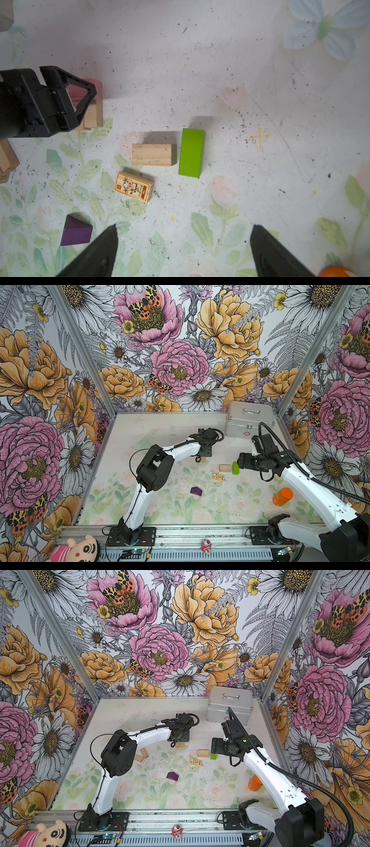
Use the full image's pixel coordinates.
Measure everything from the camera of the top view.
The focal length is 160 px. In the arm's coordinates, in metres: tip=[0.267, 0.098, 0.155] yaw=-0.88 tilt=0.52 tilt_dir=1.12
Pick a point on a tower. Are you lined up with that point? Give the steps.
Tower: at (94, 112)
Going straight down, the gripper lands at: (205, 180)
Error right in the picture ≈ -0.182 m
Error up in the picture ≈ 0.102 m
Picture right, in the arm's axes = (cos(yaw), sin(yaw)) = (cos(-0.88), sin(-0.88)) = (0.637, -0.771)
Picture up, in the arm's axes = (-sin(yaw), cos(yaw)) = (0.771, 0.637)
Move = error right × picture right + error up × picture up = -0.182 × (0.637, -0.771) + 0.102 × (0.771, 0.637) = (-0.037, 0.205) m
New position = tip + move = (0.267, 0.098) + (-0.037, 0.205) = (0.230, 0.303) m
Length of the move = √((-0.037)² + 0.205²) = 0.208 m
Lined up (within 0.02 m)? 0.208 ≥ 0.02, so no
